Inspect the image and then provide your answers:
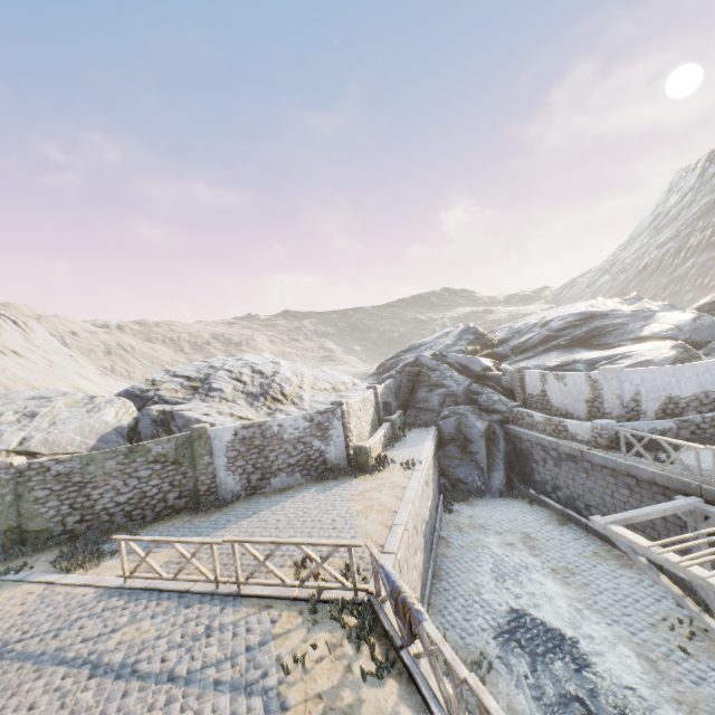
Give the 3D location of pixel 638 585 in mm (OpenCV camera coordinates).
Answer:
(8848, 7194, 11258)

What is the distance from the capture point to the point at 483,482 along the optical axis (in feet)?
64.2

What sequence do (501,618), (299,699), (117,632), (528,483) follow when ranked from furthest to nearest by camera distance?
(528,483) > (501,618) > (117,632) > (299,699)

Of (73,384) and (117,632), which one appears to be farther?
(73,384)

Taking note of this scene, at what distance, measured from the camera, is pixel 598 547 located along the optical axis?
13453mm

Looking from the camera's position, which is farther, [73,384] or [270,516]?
[73,384]

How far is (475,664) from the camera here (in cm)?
931

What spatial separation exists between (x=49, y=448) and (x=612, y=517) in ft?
65.5

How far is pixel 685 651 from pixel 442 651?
28.8 ft

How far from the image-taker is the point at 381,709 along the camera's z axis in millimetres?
5141

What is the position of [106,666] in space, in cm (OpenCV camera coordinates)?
(-469, 578, 669)

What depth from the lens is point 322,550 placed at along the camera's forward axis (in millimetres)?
9727

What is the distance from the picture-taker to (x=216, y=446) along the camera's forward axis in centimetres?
1452

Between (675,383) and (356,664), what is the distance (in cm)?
1595

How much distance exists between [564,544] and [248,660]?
12.7 meters

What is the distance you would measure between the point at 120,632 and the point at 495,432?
18.3 meters

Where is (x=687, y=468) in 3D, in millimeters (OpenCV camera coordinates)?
(9927, 3343, 10750)

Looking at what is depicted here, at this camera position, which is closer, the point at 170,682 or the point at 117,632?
the point at 170,682

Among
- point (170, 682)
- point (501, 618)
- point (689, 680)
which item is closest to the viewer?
point (170, 682)

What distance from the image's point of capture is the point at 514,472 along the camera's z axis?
19547 millimetres

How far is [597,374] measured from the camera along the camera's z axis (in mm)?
15148

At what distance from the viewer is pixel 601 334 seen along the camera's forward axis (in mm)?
27328

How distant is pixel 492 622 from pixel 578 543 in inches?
224
